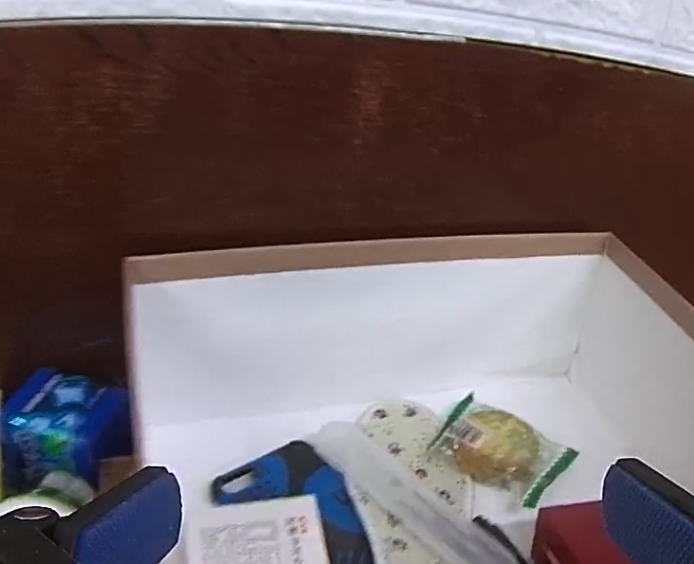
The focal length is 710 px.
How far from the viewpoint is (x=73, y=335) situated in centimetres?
38.0

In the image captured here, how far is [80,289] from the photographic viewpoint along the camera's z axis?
0.369 meters

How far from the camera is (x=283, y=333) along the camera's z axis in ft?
1.328

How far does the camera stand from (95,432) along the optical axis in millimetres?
346

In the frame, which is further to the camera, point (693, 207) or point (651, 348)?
point (693, 207)

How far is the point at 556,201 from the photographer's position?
16.90 inches

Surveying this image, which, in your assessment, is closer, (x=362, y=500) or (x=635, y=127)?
(x=362, y=500)

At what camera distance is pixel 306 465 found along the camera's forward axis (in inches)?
15.41

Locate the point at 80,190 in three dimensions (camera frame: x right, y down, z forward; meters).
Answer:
(-0.137, -0.047, 0.344)

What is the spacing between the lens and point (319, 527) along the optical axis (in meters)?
0.329

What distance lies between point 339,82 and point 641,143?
0.207 meters

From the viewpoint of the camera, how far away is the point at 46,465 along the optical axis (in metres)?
0.342

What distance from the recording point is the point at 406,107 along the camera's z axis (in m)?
0.373

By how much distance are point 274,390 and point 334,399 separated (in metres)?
0.042

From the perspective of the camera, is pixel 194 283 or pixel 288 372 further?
pixel 288 372

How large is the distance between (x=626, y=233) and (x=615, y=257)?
1.34 inches

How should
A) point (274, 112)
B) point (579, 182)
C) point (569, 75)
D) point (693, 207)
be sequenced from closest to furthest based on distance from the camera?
1. point (274, 112)
2. point (569, 75)
3. point (579, 182)
4. point (693, 207)

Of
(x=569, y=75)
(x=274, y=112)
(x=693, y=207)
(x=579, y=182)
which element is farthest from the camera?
(x=693, y=207)

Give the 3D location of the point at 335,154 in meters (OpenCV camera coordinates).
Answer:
(-0.007, -0.068, 0.375)

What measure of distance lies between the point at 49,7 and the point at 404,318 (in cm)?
27.0

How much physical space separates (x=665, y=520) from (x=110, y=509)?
96 millimetres

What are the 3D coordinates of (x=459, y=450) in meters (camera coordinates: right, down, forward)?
(0.066, 0.099, 0.405)

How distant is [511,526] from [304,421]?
0.463 feet
